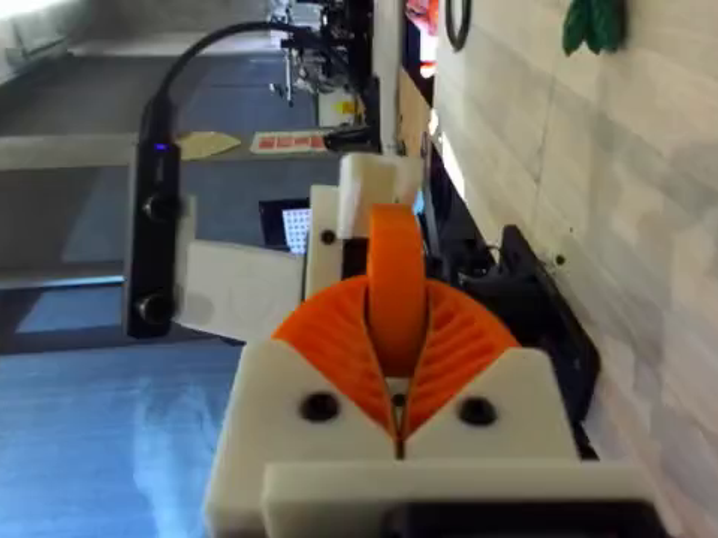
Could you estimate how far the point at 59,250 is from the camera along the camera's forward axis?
3427 mm

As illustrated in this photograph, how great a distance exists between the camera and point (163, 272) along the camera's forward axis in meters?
0.348

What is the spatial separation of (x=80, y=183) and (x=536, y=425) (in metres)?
3.586

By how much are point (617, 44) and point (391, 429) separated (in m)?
0.292

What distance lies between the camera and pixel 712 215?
0.254 m

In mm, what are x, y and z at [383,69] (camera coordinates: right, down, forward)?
(112, -896, 2439)

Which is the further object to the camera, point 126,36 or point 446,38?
point 126,36

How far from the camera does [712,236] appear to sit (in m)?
0.255

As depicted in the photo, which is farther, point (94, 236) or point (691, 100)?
point (94, 236)

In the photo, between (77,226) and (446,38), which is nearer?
(446,38)

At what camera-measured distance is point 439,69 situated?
0.835 m

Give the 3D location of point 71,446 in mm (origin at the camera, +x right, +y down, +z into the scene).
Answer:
(-1309, 809, 2572)

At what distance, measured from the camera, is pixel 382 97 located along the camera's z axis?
2.538 meters

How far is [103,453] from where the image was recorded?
254.3 cm

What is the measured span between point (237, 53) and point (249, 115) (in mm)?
1619

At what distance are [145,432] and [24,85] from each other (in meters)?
5.074

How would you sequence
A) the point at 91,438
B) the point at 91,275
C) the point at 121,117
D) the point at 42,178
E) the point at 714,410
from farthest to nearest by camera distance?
the point at 121,117
the point at 91,275
the point at 42,178
the point at 91,438
the point at 714,410

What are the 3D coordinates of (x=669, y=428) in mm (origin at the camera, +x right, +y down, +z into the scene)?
(173, 89, 299)

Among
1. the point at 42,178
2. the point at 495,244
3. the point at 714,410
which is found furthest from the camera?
the point at 42,178

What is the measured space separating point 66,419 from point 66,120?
3.683 m

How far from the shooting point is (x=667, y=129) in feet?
0.929

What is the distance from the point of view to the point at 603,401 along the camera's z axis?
373 millimetres
